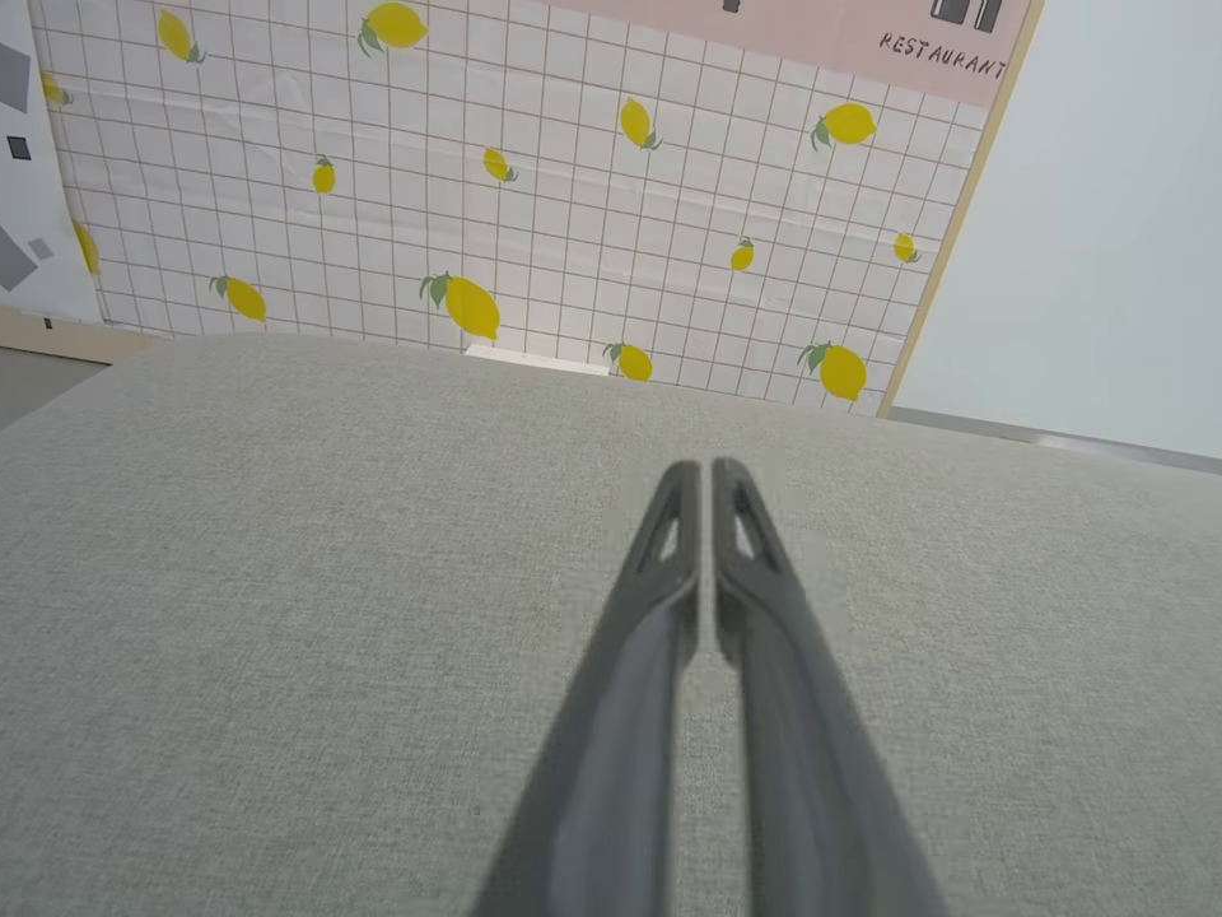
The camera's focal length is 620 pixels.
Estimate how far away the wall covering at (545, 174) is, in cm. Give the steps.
Physical span ≈ 124.1 cm
Opposite edges: (52, 120), (950, 220)
Span in pixels = √((950 − 52)² + (220 − 120)²) = 904 px
Distance = focal length × physical span ÷ span in pixels = 620 × 124.1 ÷ 904 = 85.1 cm
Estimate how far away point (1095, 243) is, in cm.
104.9
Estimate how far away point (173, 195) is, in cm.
83.3
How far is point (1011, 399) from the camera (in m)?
1.20
